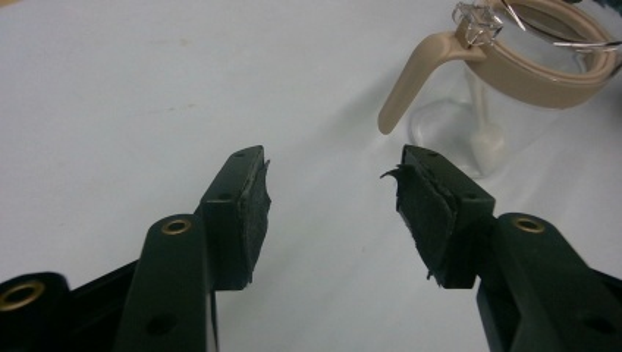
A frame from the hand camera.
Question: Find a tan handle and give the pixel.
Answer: column 410, row 84

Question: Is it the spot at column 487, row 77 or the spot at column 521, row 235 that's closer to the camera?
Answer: spot at column 521, row 235

